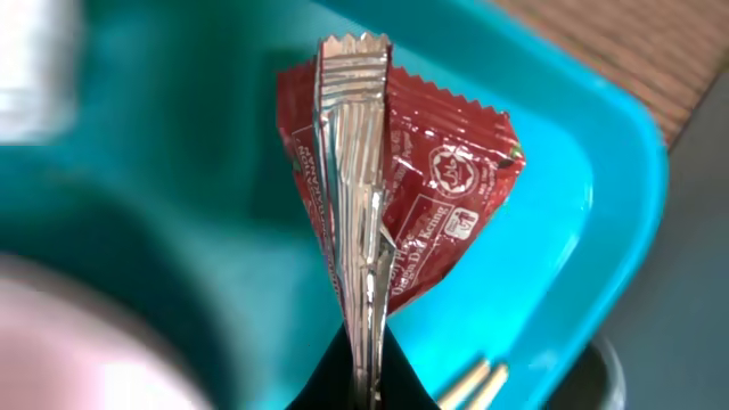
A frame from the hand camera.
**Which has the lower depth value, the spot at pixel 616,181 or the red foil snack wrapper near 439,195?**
the red foil snack wrapper near 439,195

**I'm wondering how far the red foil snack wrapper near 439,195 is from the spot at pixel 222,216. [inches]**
2.4 in

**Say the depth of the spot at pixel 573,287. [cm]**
14.2 cm

